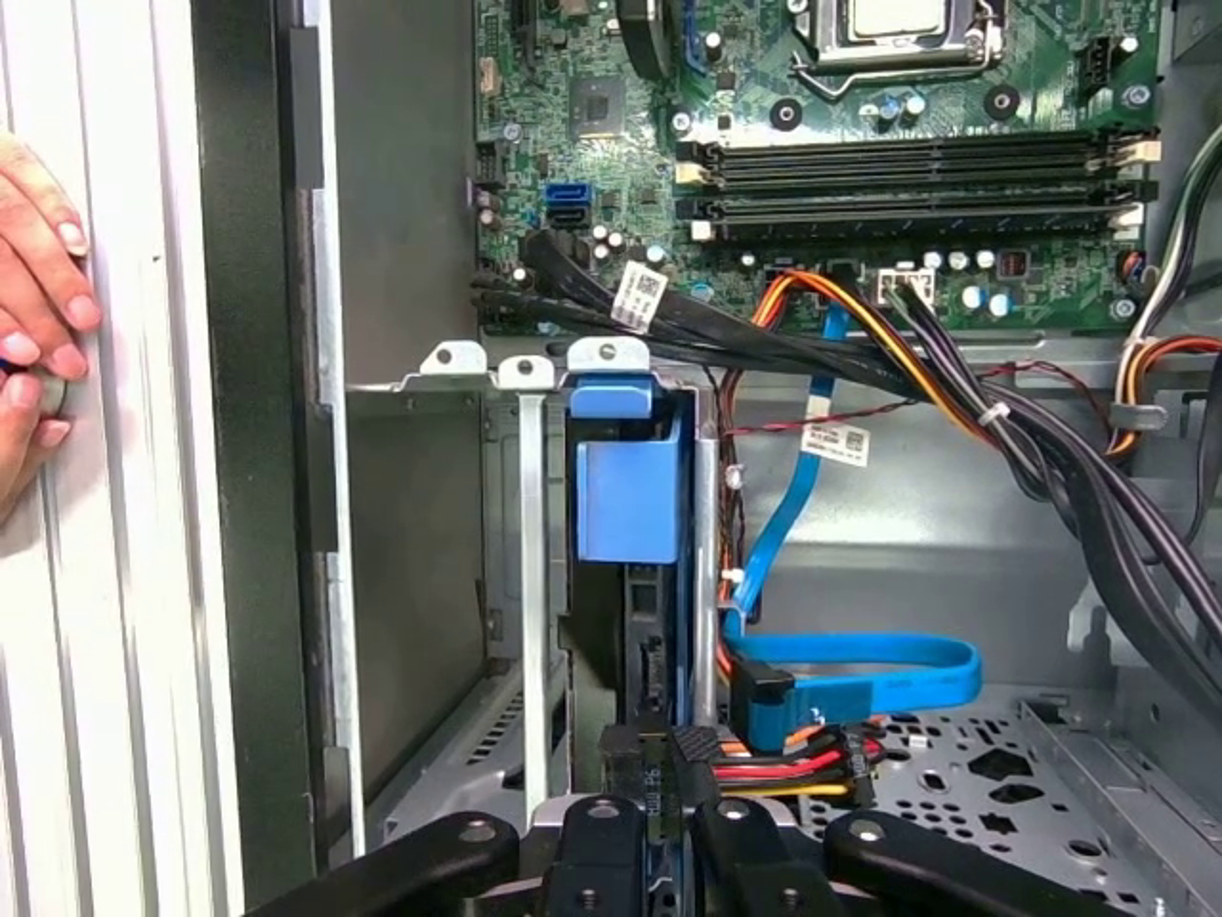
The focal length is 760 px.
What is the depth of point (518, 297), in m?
0.264
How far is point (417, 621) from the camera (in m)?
0.250
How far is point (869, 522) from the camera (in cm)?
30.9
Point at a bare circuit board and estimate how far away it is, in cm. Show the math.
Pixel: (684, 170)
Edge pixels: (480, 165), (1146, 165)
Span in pixels = 1146 − 480 = 666 px
Physical span ≈ 23.6 cm
Depth = focal length × physical span / span in pixels = 760 × 23.6 / 666 = 26.9 cm
